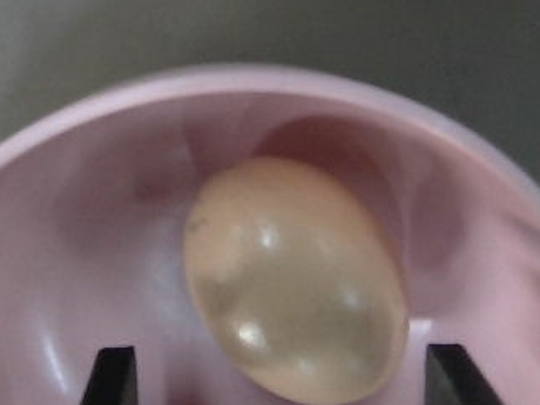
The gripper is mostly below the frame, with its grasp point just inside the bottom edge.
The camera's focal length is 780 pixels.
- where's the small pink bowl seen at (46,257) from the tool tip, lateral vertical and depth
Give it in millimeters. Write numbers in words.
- Forty-nine millimetres left, twenty-four millimetres up, ten millimetres forward.
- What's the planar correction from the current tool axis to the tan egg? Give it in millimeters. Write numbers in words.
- Two millimetres right, twenty-six millimetres up.
